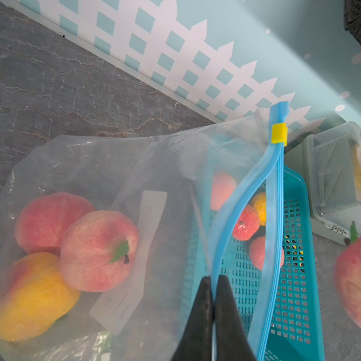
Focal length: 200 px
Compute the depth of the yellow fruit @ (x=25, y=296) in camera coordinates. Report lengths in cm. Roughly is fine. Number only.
25
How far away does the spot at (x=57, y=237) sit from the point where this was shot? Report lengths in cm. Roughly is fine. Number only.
29
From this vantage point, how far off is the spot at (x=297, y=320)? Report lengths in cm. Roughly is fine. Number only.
37
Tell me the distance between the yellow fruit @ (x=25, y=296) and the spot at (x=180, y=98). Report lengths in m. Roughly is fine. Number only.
0.44
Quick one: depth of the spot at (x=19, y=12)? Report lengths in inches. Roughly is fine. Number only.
15
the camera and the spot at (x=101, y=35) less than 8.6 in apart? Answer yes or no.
no
